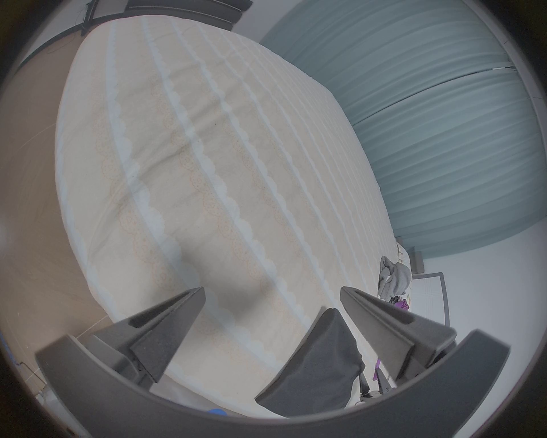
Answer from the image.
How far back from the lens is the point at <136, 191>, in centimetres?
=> 10 cm
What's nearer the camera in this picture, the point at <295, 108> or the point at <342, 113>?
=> the point at <295, 108>
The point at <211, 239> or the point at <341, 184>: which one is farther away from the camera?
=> the point at <341, 184>
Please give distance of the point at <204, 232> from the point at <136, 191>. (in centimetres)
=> 7 cm
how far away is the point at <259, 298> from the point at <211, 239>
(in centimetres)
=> 9 cm
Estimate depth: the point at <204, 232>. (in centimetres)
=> 14 cm
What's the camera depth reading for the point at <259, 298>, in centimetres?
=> 16 cm
